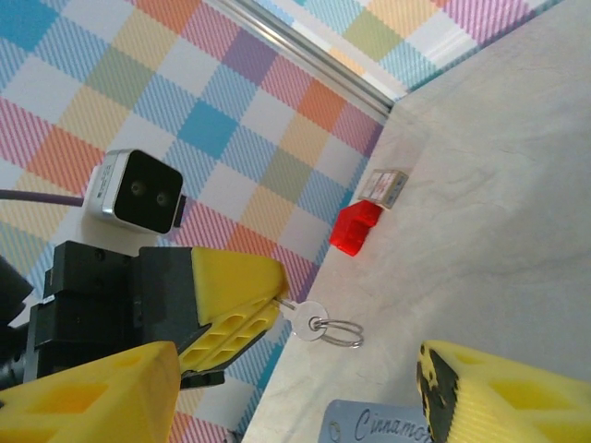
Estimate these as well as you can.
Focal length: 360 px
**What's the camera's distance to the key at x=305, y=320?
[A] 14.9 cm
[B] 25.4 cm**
[A] 14.9 cm

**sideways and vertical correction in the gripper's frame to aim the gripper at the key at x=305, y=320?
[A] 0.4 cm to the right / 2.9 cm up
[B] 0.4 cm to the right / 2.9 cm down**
[B] 0.4 cm to the right / 2.9 cm down

